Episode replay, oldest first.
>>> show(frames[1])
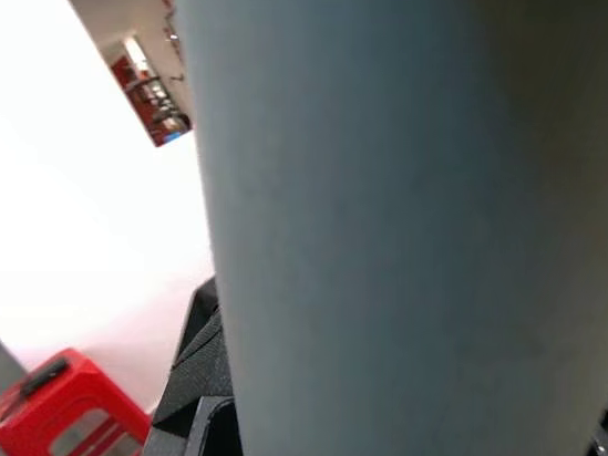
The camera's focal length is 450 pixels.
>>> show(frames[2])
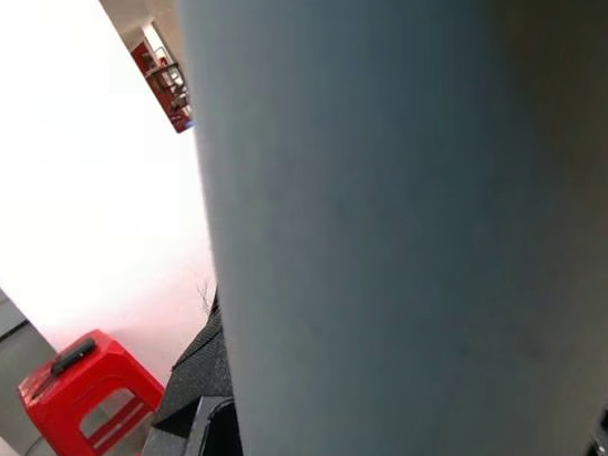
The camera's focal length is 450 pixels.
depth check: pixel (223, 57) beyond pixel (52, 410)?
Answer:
Nope
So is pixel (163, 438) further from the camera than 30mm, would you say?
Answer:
Yep
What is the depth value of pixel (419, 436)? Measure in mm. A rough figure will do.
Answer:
57mm
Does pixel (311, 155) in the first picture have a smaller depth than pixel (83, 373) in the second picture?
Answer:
Yep
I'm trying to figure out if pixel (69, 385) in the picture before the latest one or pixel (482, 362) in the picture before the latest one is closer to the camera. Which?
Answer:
Pixel (482, 362) in the picture before the latest one
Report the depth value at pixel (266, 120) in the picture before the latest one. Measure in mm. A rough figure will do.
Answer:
44mm
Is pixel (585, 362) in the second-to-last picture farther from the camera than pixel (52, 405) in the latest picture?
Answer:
Nope
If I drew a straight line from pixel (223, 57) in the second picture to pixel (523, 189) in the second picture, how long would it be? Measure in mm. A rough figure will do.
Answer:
33mm
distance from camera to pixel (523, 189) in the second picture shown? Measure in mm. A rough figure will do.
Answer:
43mm
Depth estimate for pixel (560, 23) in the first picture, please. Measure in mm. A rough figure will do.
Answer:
36mm
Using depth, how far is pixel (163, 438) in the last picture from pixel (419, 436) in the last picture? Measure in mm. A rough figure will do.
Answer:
36mm
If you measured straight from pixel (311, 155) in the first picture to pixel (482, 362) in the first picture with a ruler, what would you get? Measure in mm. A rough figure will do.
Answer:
29mm
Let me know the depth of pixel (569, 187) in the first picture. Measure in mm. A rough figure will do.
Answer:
41mm
